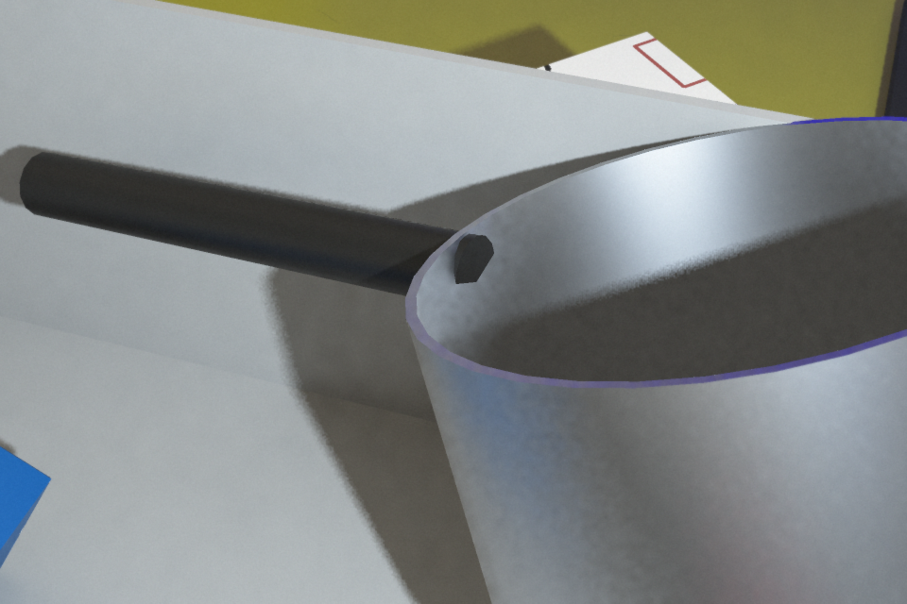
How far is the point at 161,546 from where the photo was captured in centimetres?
57.1

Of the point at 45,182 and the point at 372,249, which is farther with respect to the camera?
the point at 45,182

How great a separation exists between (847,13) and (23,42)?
459 mm

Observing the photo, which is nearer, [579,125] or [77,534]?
[579,125]

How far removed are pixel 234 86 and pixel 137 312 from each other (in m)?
0.133

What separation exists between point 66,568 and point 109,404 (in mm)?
82

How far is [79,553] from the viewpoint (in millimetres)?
569

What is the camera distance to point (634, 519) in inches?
13.79

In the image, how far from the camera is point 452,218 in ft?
1.784

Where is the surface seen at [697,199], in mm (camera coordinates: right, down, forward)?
(75, -31, 486)

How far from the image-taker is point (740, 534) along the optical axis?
13.49 inches

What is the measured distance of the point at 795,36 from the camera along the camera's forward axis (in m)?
0.822

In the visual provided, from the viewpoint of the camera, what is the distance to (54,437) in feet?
2.008

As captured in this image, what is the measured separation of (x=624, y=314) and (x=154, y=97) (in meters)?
0.185

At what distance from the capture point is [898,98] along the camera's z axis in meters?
0.757

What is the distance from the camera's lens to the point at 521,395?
352 millimetres

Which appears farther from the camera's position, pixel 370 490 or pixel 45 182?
pixel 370 490

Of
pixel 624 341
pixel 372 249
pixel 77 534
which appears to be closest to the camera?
pixel 372 249

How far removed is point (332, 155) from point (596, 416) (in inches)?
8.95

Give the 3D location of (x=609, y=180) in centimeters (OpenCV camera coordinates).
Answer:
(4.7, -3.7, 48.0)

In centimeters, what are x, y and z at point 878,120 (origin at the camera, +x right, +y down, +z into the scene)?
(12.2, -5.2, 45.7)

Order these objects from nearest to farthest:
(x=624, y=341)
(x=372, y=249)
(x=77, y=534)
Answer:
1. (x=372, y=249)
2. (x=624, y=341)
3. (x=77, y=534)

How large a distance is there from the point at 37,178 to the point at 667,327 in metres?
0.213
